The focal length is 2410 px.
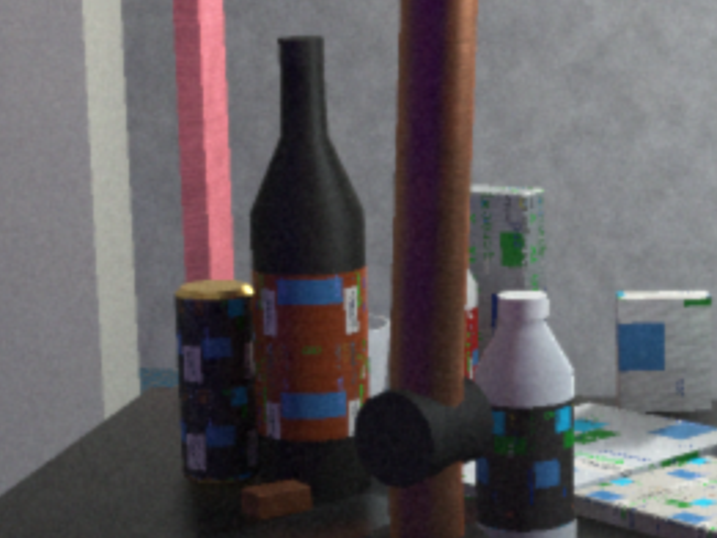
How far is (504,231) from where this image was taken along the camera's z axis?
70.79 inches

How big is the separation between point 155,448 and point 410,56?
1.736 ft

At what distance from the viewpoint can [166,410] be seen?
186.9cm

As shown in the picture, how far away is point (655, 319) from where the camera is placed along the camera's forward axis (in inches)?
70.82

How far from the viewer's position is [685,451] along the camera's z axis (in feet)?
5.419

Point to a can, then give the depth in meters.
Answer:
(218, 382), 1.623 meters

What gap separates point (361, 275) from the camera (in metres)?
1.597

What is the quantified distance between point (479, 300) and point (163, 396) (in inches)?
10.80

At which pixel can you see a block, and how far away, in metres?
[276, 498], 1.557 metres

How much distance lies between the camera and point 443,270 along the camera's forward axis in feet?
4.377

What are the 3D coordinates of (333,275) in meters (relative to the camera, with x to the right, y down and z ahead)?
(-0.016, 0.005, 1.578)

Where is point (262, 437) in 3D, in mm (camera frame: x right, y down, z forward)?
(-64, 113, 1615)

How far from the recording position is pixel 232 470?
5.365 ft

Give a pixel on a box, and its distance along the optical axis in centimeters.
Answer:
(663, 349), 180.3 centimeters

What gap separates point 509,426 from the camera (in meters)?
1.444
